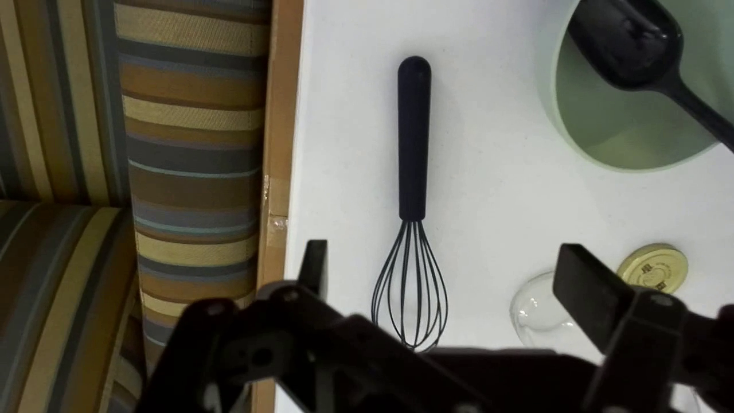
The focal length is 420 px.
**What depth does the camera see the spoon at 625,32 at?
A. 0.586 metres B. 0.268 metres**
B

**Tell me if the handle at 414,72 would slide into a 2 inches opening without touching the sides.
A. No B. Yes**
B

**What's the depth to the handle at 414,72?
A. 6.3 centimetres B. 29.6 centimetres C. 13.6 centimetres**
B

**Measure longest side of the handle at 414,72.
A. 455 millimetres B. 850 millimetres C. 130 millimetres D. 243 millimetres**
C

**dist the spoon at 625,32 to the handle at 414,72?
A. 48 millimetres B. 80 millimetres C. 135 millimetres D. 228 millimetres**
C

